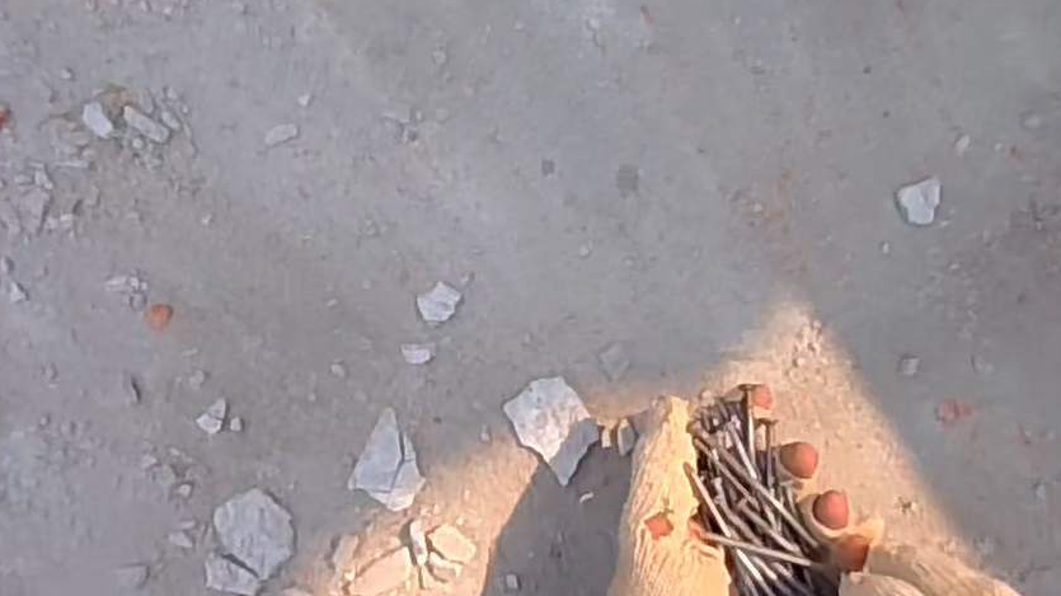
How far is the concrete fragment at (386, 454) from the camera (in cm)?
42.4
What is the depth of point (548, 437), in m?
0.425
